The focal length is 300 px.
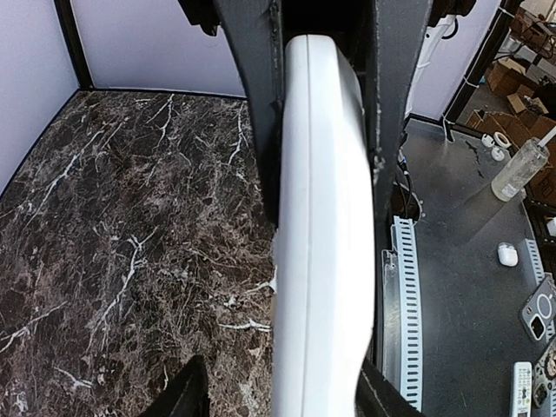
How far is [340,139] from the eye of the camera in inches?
2.45

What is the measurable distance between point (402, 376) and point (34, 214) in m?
0.69

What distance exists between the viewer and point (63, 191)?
478 millimetres

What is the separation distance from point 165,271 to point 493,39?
0.80 m

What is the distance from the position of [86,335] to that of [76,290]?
0.247 feet

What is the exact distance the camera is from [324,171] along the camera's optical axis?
6.0 centimetres

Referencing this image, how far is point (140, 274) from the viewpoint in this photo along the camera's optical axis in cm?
41.4

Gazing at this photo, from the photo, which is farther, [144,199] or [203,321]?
[144,199]

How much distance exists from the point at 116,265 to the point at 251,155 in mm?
312

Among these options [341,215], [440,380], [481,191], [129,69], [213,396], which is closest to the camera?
[341,215]

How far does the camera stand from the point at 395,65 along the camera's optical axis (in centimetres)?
6.2

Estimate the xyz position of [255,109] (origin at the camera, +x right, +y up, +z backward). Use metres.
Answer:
(-0.004, 0.024, -0.069)

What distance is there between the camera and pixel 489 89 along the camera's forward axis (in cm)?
255.7

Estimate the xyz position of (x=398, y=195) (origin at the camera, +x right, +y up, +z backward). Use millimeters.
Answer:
(244, 27, -535)

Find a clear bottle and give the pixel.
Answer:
(519, 169)

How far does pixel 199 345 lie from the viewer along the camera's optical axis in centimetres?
36.8

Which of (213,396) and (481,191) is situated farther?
(481,191)

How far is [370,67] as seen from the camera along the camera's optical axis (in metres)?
0.07
